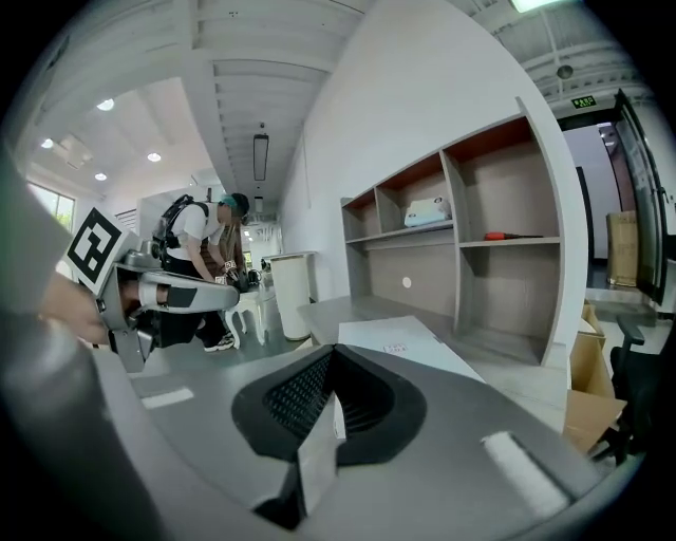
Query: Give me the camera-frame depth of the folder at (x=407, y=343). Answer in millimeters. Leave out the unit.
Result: 332
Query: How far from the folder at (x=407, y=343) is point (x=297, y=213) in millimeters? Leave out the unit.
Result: 2373
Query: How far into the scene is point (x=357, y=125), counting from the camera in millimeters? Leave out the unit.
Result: 814
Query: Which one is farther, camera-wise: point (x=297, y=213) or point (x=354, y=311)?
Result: point (x=297, y=213)
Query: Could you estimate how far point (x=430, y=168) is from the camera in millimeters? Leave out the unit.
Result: 451
